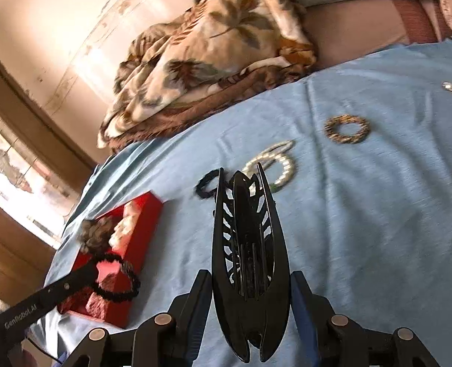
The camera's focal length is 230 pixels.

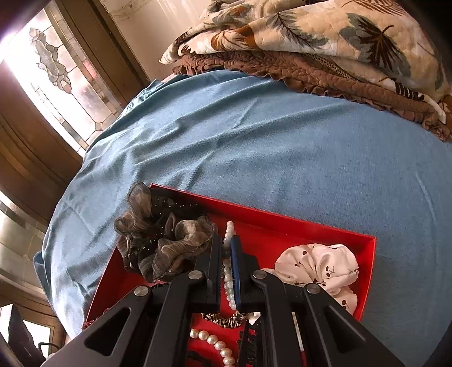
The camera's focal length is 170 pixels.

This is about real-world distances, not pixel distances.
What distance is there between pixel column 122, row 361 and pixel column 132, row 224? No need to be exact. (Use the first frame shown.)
317mm
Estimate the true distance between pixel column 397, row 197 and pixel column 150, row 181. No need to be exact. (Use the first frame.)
Close to 482mm.
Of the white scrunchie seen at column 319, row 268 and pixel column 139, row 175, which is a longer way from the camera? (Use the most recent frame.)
It would be pixel column 139, row 175.
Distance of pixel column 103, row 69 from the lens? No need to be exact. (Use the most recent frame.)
About 563mm.
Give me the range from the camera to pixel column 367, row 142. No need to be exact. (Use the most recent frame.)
The depth is 175mm.
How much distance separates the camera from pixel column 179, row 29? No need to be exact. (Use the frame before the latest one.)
513mm.
